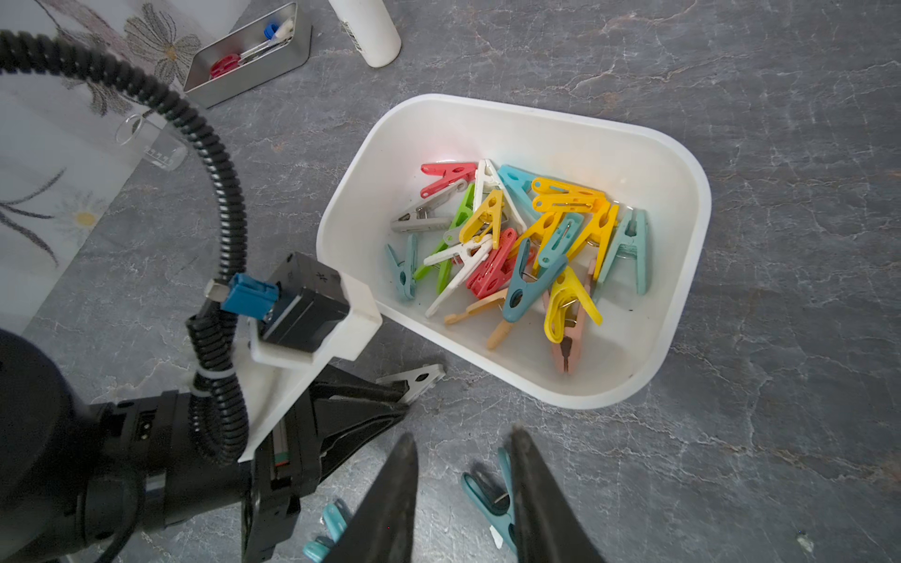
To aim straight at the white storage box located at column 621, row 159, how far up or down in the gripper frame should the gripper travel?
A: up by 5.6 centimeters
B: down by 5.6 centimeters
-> A
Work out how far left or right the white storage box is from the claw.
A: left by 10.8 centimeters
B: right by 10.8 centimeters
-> B
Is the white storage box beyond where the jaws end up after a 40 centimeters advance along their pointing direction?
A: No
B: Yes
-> A
